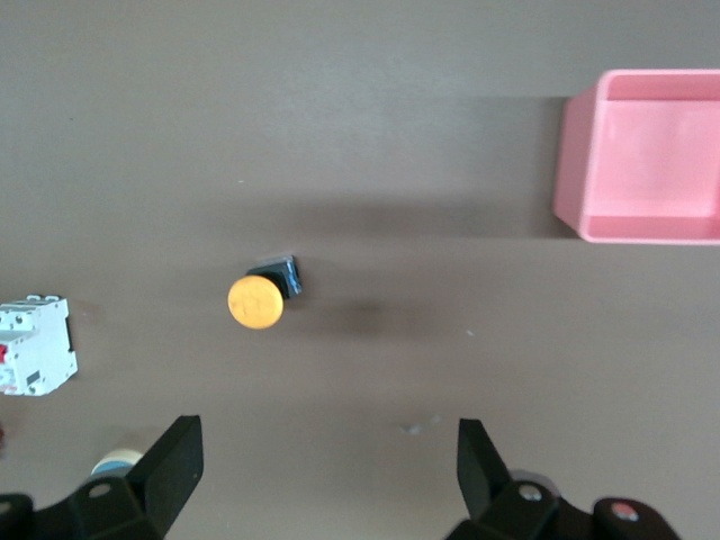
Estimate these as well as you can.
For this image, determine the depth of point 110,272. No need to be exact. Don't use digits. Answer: Thirty-nine centimetres.
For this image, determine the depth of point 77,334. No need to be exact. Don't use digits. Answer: Forty centimetres.
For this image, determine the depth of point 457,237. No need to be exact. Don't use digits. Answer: Thirty-seven centimetres.
